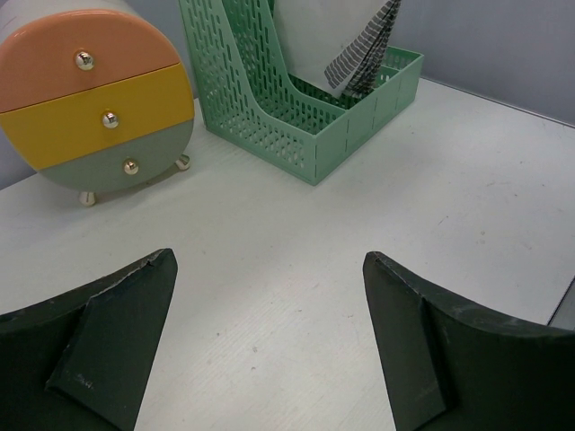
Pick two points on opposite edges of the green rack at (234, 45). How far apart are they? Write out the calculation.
Real size ≈ 34.3 cm
Opposite edges: (189, 54), (382, 125)
Size in the image = √((382 - 189)² + (125 - 54)²) = 206 px
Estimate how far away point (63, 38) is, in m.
0.38
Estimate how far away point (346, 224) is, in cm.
48.6
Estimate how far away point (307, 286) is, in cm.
42.3
